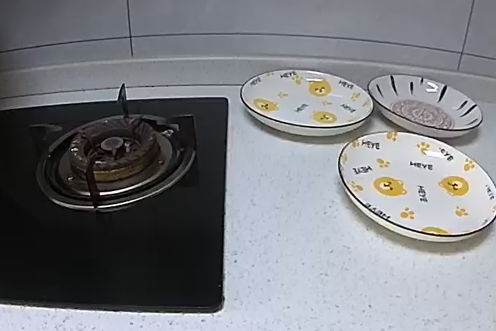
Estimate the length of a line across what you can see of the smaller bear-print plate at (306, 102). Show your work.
True size ≈ 19.6 cm
Opposite edges: (240, 97), (373, 109)
Size in pixels = √((373 - 240)² + (109 - 97)²) = 134 px
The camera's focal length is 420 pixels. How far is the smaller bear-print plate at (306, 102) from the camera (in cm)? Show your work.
Distance = focal length · true size / size in pixels = 420 · 19.6 / 134 = 61.4 cm
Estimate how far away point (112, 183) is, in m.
0.45
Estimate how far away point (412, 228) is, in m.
0.42
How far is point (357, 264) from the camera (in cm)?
39.3
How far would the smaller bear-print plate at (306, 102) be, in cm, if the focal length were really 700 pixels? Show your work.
Distance = focal length · true size / size in pixels = 700 · 19.6 / 134 = 102.4 cm
